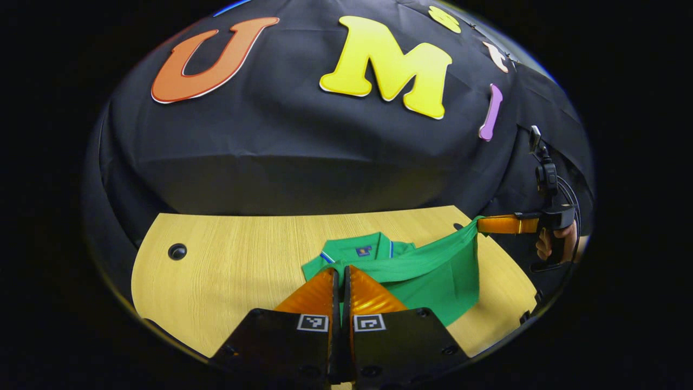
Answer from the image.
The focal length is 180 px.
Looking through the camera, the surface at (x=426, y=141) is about 16.0 in away.
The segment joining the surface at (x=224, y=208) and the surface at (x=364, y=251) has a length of 13.2 in.
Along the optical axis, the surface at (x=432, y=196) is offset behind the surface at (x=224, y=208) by 8.1 in.
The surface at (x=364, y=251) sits 13.5 in from the camera.
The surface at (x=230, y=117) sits 9.4 in from the camera.
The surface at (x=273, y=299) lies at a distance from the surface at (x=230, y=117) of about 14.5 in.
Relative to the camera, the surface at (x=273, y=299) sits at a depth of 8.3 in.
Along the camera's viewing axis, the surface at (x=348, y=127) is 12.9 in out.
